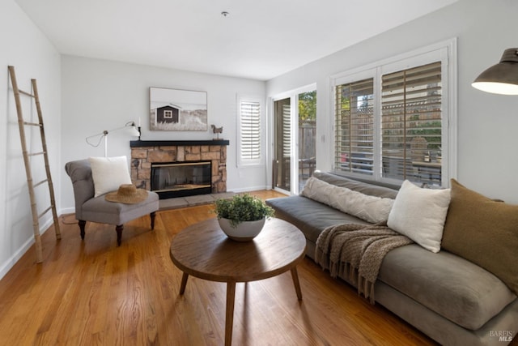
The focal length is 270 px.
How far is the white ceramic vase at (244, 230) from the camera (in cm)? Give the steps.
Edges: (217, 222), (265, 222)
Real size ~ 31.8 cm
Apparent size = 265 - 217 = 48 px
Distance = focal length * real size / apparent size = 270 * 31.8 / 48 = 178.9 cm
